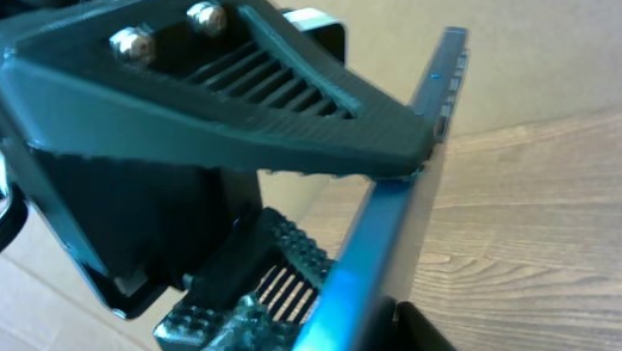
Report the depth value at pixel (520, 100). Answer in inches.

22.2 in

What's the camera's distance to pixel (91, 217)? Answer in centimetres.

10.5 cm

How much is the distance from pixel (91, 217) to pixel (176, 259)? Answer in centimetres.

4.4 cm

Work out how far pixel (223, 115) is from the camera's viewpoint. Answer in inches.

2.7 in

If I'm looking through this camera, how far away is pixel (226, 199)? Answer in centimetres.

15.1 cm

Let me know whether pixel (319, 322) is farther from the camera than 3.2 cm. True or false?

true

